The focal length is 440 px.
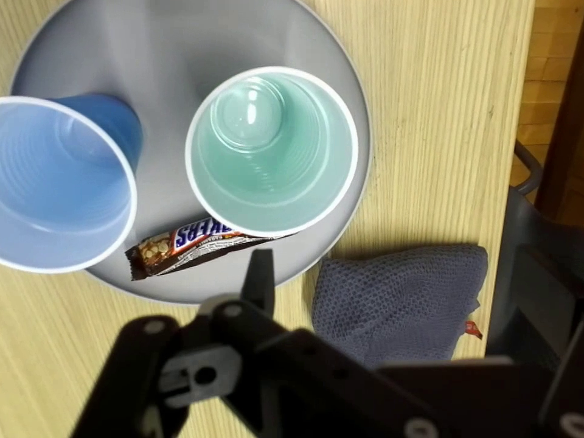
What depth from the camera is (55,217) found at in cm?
27.6

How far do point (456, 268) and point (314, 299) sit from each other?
0.14 metres

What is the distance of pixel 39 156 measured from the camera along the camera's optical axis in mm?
296

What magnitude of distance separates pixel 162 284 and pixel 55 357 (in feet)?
0.41

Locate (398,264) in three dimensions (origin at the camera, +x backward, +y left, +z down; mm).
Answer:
(-383, -93, 39)

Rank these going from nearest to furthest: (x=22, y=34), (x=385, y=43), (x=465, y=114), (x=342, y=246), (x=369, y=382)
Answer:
1. (x=369, y=382)
2. (x=22, y=34)
3. (x=385, y=43)
4. (x=465, y=114)
5. (x=342, y=246)

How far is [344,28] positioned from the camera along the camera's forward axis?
32.9cm

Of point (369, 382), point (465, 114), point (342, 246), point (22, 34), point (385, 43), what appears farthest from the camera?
point (342, 246)

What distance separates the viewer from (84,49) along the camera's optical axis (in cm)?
30.2

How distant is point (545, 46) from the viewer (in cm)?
109.1

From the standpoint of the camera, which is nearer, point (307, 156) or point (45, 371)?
point (307, 156)

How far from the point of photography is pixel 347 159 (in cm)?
25.1

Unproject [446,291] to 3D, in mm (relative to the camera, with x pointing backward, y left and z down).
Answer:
(-413, -146, 68)

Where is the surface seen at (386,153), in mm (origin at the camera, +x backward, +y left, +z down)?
(-380, -82, -57)

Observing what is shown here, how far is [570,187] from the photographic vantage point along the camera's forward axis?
1122mm

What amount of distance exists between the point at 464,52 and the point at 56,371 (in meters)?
0.45

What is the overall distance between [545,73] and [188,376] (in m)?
1.29

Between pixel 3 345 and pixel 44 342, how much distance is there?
32 mm

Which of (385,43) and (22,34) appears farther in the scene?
(385,43)

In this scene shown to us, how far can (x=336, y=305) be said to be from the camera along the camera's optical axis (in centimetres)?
38.5

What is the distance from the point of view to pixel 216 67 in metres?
0.32

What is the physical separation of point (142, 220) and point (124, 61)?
0.12 metres

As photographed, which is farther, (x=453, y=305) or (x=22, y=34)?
(x=453, y=305)
